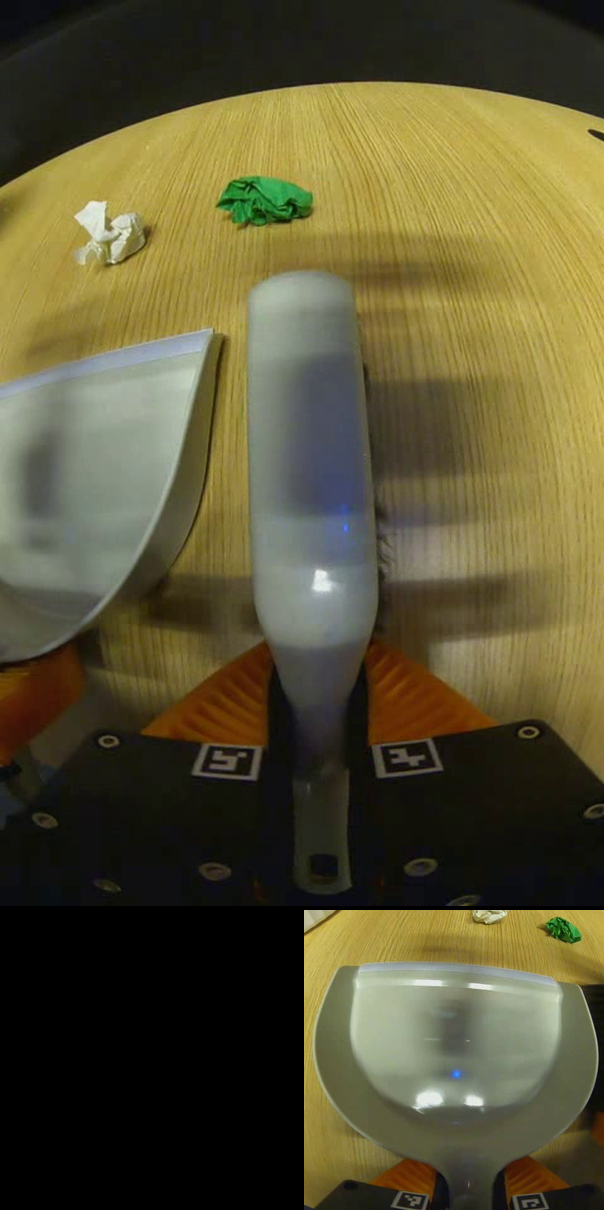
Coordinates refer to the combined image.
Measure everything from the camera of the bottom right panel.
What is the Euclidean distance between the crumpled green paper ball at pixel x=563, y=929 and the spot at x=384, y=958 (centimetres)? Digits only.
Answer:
20.0
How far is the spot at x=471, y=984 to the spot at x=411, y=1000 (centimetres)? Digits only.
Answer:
4.9
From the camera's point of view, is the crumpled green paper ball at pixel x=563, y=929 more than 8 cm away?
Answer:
Yes
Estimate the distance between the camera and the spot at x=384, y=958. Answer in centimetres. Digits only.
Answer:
15.8
